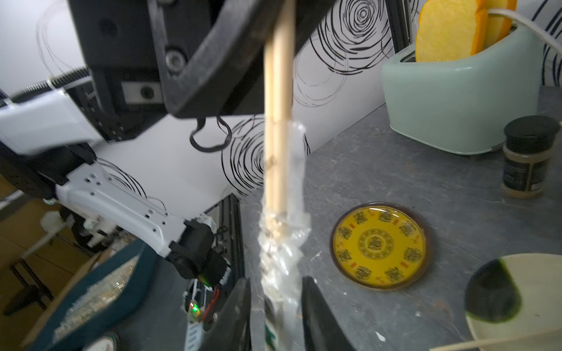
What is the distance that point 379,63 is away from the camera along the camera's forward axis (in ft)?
2.15

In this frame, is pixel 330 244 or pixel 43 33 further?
pixel 43 33

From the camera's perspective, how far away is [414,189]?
370 mm

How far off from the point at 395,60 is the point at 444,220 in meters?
0.31

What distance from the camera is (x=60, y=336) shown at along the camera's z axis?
559mm

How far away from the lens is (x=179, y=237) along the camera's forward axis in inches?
14.82

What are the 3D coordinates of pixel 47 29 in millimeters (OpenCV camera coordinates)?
(-528, -314, 453)

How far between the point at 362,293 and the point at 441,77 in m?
0.34

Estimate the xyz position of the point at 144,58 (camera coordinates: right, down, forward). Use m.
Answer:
(-0.062, -0.051, 0.093)

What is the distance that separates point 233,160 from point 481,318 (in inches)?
24.70

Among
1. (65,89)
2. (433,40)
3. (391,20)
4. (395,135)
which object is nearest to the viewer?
(65,89)

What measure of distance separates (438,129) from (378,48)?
1.357 ft

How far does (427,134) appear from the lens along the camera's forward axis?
0.39 meters

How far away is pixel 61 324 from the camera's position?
1.980 ft

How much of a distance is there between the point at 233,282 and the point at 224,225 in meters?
0.20

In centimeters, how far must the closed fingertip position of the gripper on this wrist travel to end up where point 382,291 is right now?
25.3

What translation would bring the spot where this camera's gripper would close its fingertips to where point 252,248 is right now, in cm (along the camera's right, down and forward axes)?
(-5.7, 11.7, 38.2)

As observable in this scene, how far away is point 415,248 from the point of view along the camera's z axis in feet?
0.97

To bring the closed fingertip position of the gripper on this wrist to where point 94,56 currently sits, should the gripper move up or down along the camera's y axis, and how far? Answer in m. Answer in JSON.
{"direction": "up", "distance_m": 0.098}

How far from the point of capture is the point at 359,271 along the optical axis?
1.027 ft

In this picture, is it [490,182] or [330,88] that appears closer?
[490,182]

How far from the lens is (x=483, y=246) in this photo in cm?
26.0

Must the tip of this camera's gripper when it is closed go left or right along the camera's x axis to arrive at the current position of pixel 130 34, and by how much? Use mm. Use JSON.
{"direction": "left", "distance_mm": 66}

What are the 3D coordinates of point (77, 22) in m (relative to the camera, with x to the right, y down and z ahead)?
(-0.081, -0.058, 0.080)

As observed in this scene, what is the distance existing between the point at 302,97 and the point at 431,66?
1.220 feet

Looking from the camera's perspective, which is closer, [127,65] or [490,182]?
[127,65]

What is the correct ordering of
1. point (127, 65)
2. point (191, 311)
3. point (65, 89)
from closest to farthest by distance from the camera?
1. point (127, 65)
2. point (65, 89)
3. point (191, 311)
